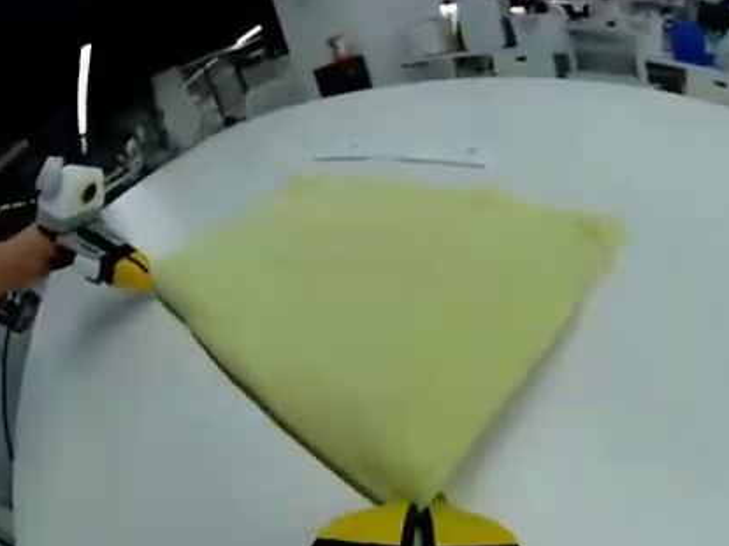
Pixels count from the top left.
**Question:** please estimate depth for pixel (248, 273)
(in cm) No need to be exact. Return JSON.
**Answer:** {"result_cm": 29}

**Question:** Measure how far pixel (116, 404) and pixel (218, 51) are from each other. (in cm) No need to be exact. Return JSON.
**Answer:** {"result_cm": 609}

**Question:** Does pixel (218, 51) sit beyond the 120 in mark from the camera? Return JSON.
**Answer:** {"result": true}

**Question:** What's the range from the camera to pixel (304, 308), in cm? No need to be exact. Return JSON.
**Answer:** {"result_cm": 22}

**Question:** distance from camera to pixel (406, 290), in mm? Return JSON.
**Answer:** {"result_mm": 205}

